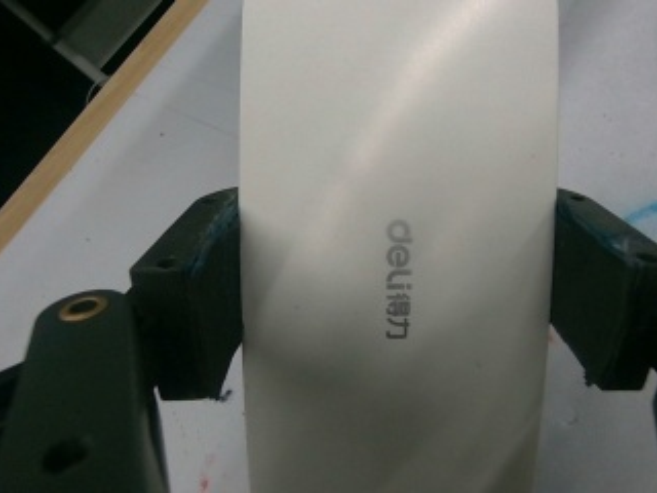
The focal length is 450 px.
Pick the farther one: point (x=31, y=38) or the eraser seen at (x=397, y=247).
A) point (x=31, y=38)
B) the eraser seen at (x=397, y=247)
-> A
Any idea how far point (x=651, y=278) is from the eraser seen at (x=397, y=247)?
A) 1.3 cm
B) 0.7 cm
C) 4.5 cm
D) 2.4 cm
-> C
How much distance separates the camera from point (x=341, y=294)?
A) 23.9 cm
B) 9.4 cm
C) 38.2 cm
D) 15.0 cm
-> B
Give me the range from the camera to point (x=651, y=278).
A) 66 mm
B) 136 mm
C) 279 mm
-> A
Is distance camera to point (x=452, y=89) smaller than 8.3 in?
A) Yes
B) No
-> A
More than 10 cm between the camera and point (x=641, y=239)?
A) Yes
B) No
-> B
